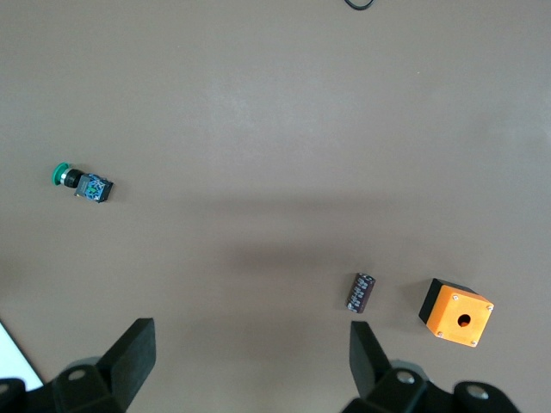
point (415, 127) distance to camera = 52.6cm
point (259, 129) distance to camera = 52.6cm
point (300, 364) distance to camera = 59.7cm
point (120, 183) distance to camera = 54.0cm
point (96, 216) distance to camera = 54.9cm
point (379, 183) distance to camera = 54.1cm
